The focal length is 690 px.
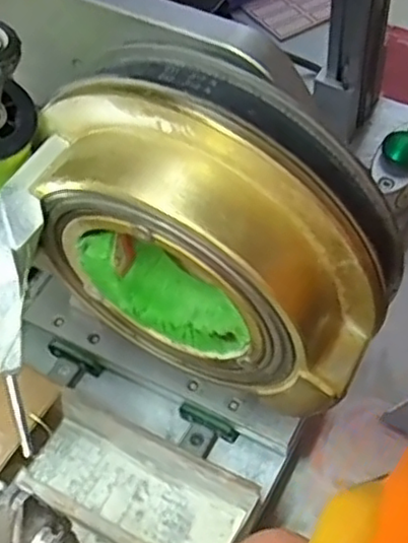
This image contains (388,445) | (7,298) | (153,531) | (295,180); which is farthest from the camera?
(388,445)

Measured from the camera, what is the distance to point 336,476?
31.7 cm

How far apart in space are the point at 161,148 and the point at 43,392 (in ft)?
0.495

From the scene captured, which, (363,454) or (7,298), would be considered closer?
(7,298)

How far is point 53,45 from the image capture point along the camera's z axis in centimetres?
21.4

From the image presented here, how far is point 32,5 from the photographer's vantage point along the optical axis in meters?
0.205

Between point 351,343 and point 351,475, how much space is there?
13.6 cm

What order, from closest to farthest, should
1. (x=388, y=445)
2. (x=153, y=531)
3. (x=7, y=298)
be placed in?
1. (x=7, y=298)
2. (x=153, y=531)
3. (x=388, y=445)

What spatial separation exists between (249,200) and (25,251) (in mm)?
64

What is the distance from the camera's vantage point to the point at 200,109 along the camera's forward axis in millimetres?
168

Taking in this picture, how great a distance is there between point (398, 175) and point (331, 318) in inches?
7.04

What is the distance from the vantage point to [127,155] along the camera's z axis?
178 mm

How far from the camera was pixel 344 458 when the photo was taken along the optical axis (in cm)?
32.2

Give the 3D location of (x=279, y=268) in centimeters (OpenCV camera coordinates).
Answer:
(2.0, -0.1, 17.6)

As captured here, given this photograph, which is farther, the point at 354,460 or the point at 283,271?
the point at 354,460

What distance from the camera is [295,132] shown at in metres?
0.174

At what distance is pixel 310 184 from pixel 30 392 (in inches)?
6.78

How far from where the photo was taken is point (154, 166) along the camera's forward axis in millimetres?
175

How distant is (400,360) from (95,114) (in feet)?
0.722

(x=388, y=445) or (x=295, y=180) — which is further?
(x=388, y=445)

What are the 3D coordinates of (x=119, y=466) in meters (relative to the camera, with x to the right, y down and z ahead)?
(-0.035, 0.083, 0.309)

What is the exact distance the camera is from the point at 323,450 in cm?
32.6

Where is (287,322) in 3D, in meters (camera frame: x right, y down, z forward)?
(0.022, 0.013, 0.181)
